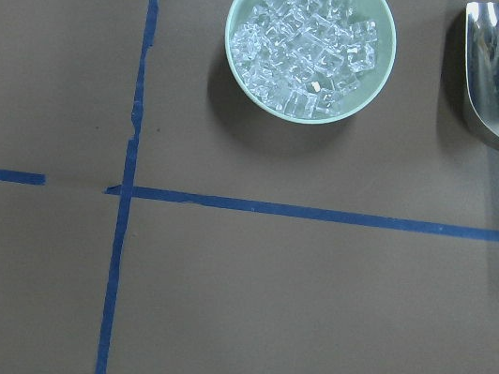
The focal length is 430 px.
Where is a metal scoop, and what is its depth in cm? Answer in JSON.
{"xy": [486, 74], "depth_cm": 37.6}
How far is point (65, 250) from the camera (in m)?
0.378
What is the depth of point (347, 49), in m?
0.363
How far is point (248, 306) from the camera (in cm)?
37.9
